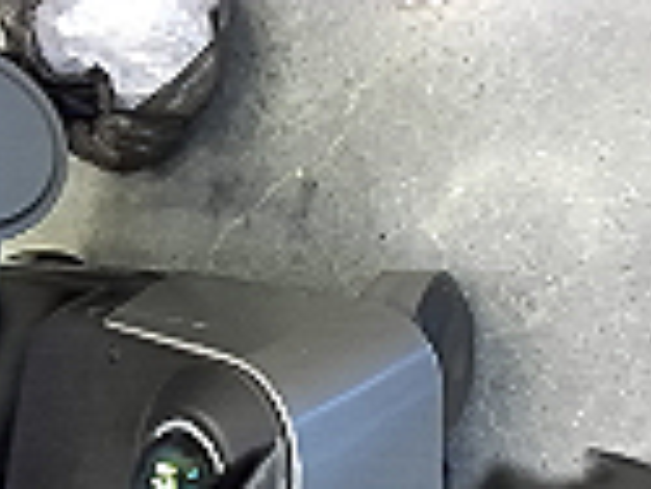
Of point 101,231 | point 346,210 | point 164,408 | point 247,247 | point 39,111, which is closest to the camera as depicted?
point 164,408

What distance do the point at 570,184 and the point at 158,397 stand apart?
1.119 feet

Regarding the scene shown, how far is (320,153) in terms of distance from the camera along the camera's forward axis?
51.8 centimetres

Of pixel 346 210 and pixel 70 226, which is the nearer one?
pixel 346 210

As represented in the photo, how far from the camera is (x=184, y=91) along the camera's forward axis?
1.722ft

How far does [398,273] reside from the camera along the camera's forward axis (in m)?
0.38

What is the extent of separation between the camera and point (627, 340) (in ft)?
1.16

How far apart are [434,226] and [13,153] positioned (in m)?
0.34

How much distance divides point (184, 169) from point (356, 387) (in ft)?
1.59

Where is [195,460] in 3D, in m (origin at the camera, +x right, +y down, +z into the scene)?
(-0.056, 0.094, 0.210)

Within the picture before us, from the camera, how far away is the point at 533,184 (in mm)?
393

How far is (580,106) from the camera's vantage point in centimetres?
37.1

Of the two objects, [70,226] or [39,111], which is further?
[70,226]

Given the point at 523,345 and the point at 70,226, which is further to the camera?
the point at 70,226

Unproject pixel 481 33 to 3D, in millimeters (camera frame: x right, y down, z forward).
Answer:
(143, -193, 417)

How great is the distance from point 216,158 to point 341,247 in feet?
0.71

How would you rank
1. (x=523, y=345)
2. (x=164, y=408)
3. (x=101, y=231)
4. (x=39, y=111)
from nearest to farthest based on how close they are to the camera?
1. (x=164, y=408)
2. (x=39, y=111)
3. (x=523, y=345)
4. (x=101, y=231)

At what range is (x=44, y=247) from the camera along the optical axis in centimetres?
85.7

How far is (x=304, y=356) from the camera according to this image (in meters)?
0.23

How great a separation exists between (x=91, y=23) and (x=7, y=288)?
0.27m

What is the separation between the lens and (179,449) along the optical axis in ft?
0.70

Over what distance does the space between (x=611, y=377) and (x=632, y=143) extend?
18.8 cm

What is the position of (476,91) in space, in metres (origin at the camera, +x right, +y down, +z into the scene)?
(0.139, -0.141, 0.420)
